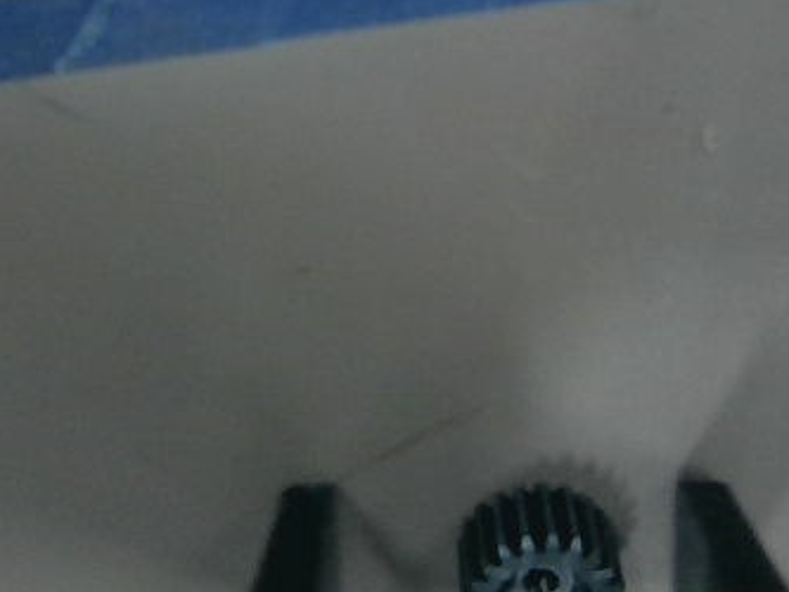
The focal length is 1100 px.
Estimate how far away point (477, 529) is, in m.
0.150
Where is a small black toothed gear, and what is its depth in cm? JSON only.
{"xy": [539, 550], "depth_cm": 14.3}
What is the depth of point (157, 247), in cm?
13.5
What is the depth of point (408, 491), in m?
0.150
